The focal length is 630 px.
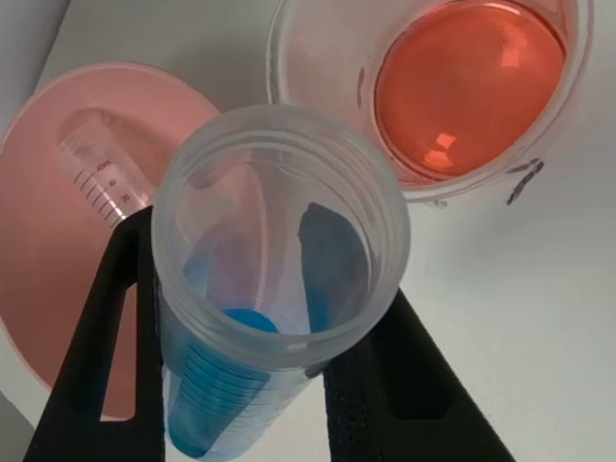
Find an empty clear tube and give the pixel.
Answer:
(101, 168)

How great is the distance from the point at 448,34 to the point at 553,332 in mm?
126

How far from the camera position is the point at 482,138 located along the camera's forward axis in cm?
27.1

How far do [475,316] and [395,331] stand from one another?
19.3 centimetres

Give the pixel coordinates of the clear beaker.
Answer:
(323, 23)

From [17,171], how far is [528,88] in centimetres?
22.2

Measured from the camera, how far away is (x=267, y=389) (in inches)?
3.90

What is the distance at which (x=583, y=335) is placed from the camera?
266 mm

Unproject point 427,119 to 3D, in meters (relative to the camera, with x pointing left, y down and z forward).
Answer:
(-0.048, -0.046, 0.276)

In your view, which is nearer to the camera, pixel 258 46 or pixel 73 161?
pixel 73 161

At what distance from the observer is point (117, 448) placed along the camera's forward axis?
0.236 feet

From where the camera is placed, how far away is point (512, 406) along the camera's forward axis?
0.277m

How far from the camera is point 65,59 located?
1.125 ft

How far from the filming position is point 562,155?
265mm

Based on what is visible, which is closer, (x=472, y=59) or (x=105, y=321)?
(x=105, y=321)

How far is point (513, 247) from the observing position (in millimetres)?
273

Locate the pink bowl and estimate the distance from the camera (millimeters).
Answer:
[34,246], 294 millimeters

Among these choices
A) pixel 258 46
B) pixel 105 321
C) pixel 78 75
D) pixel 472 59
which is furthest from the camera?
pixel 258 46

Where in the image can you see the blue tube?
[217, 390]

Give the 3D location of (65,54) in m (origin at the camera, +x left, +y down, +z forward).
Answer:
(0.139, -0.102, 0.343)

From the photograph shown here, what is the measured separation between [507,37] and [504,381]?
0.138 meters
